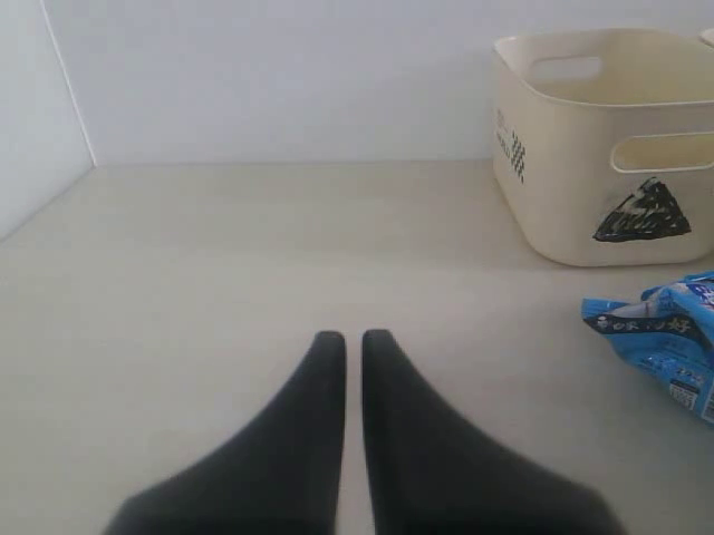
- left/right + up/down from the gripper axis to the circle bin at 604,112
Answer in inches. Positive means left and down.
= [-6.4, -1.0]
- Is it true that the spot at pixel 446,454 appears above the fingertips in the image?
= no
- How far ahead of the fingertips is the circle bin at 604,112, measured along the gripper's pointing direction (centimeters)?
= 27.4
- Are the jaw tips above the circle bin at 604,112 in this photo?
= no
